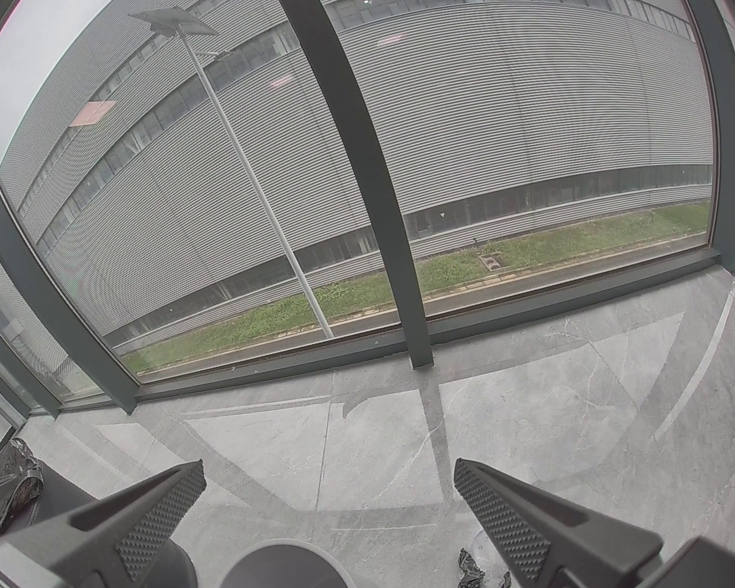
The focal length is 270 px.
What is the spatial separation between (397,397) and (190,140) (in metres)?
0.88

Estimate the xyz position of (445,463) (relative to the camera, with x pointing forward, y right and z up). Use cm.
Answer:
(50.7, 18.0, -35.5)

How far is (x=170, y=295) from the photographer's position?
30.55 inches

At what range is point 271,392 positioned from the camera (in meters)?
0.83

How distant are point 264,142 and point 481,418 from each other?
83.3cm

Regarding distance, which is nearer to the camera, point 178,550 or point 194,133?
point 178,550

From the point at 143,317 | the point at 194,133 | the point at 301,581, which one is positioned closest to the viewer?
the point at 301,581

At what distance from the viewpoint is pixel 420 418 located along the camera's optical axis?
62.0 centimetres

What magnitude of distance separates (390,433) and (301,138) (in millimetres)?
744

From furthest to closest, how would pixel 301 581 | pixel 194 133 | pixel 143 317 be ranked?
pixel 143 317, pixel 194 133, pixel 301 581

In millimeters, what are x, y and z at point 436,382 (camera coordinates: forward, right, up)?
(697, 190, -233)

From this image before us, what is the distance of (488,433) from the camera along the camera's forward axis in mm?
534

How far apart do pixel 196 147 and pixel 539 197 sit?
896 millimetres

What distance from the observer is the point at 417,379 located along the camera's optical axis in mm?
724

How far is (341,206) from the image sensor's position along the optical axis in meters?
0.68

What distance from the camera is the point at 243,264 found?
74.0 centimetres

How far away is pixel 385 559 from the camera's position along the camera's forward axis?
0.36 meters

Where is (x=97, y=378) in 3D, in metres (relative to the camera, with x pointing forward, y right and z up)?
(0.776, -1.177, -0.341)

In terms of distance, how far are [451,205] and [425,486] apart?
65.2 cm

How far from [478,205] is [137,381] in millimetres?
1578

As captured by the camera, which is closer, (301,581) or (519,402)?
(301,581)

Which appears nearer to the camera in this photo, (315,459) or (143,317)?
(315,459)

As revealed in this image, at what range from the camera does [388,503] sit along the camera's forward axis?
1.515 feet
